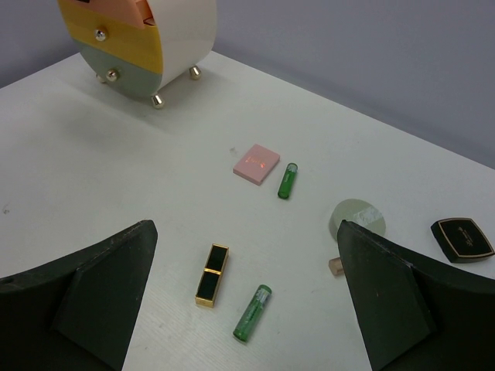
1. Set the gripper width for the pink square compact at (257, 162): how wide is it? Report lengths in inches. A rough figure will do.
2 inches
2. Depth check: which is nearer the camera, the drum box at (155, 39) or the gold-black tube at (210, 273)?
The gold-black tube
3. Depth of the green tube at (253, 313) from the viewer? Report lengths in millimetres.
355 millimetres
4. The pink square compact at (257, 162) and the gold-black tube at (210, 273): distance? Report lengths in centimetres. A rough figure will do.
21 centimetres
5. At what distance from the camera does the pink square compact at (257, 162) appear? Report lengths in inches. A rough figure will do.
20 inches
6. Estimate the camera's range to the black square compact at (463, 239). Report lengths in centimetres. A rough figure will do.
44 centimetres
